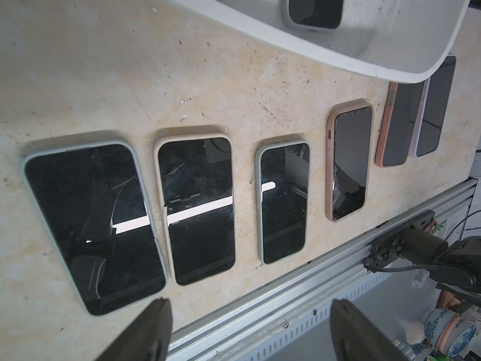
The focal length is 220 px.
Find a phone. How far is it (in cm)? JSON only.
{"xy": [86, 190], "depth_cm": 17.2}
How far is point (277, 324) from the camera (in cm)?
33.8
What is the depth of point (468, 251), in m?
0.334
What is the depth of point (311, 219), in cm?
31.8
